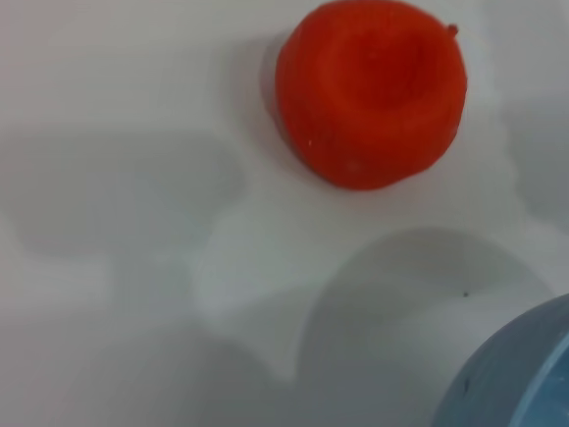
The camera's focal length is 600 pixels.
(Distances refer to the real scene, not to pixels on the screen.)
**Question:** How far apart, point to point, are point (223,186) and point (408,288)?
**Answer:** 9.5 cm

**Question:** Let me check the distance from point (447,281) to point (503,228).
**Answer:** 4.5 cm

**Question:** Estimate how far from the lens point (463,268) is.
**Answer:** 28.3 cm

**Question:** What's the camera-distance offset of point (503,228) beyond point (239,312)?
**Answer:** 5.5 cm

